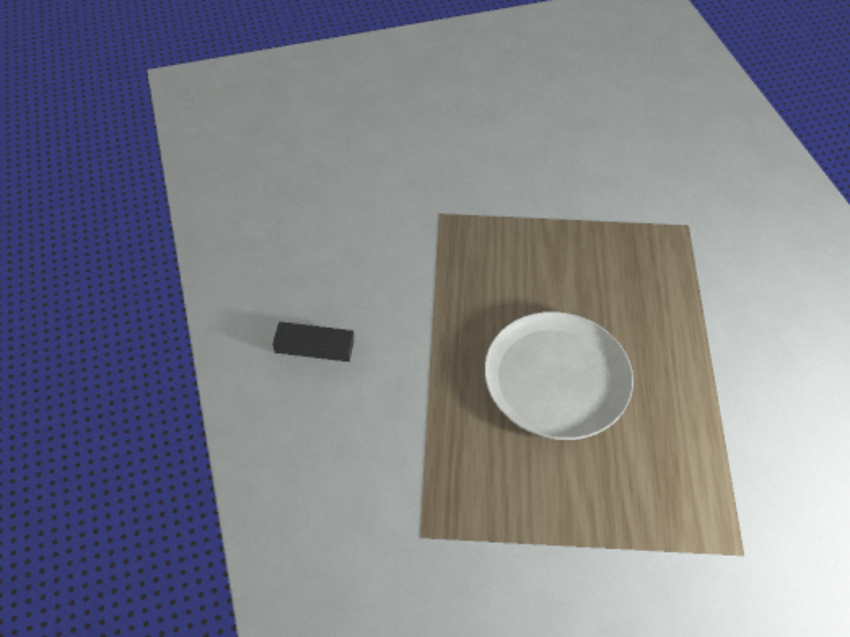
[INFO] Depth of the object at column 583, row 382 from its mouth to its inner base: 1.7 centimeters
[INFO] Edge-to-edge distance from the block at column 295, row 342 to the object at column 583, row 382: 19.3 centimeters
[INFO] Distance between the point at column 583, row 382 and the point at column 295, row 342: 41.2 centimeters
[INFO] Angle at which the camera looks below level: 55 deg
